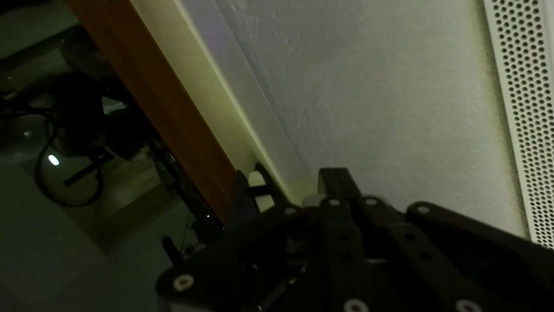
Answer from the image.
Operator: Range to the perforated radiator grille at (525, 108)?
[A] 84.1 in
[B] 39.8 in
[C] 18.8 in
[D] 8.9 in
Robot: D
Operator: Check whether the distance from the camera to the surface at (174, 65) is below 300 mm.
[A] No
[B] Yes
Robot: B
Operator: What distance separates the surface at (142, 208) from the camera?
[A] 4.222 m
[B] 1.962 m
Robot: A
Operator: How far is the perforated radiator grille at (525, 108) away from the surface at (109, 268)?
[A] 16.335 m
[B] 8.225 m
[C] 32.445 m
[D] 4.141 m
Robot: D
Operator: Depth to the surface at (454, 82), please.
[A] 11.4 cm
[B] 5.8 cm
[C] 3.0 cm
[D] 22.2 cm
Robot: D
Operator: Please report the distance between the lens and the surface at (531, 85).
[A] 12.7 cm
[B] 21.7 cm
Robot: B
